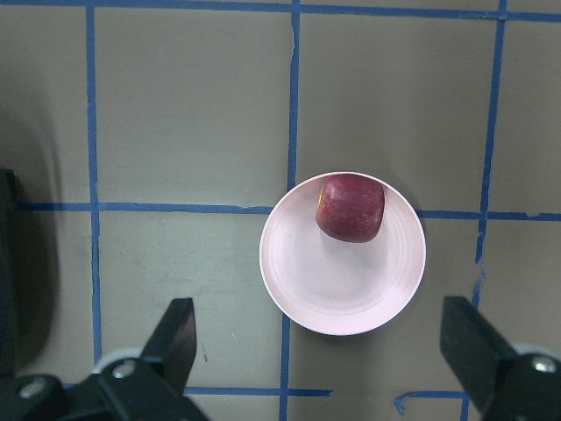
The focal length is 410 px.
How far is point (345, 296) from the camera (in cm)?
51.3
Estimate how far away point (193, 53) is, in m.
0.485
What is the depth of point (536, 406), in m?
0.081
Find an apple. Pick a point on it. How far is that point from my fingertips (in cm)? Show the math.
Where the fingertips would meet: at (317, 308), depth ≈ 15.9 cm
Apple: at (349, 212), depth ≈ 42.6 cm
Forward = object depth − fingertip depth = 42.6 − 15.9 = 26.7 cm
Right of the fingertips ≈ 5.2 cm
Down from the fingertips ≈ -3.5 cm
Distance = √(forward² + right² + down²) = √(26.7² + 5.2² + (-3.5)²) = 27.4 cm
